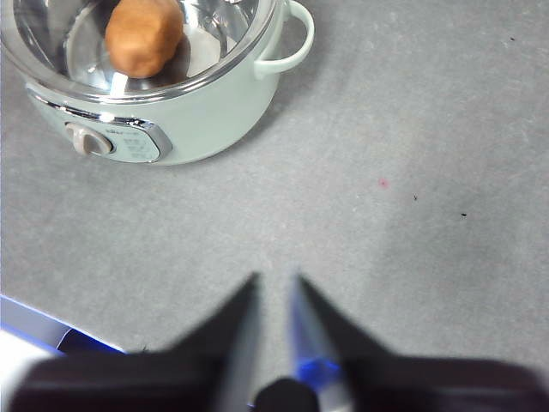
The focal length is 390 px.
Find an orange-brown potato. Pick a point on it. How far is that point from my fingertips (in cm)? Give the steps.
Where the fingertips would meet: at (281, 279), depth ≈ 13.4 cm
Orange-brown potato: at (143, 34), depth ≈ 34.6 cm
Ahead = object depth - fingertip depth = 34.6 - 13.4 = 21.2 cm
Right of the fingertips ≈ -12.2 cm
Down from the fingertips ≈ -17.7 cm
Distance = sqrt(ahead^2 + right^2 + down^2) = sqrt(21.2^2 + (-12.2)^2 + (-17.7)^2) = 30.2 cm
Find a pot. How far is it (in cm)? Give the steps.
Pixel: (182, 115)
Opposite edges: (26, 82), (277, 82)
Size in the image = 277 - 26 = 251 px
Physical size ≈ 21.3 cm
Distance = focal length * physical size / size in the image = 390 * 21.3 / 251 = 33.1 cm
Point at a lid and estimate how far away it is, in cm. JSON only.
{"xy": [52, 38], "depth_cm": 38.5}
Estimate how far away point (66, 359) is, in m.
0.056
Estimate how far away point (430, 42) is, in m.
0.481
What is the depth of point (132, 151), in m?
0.340
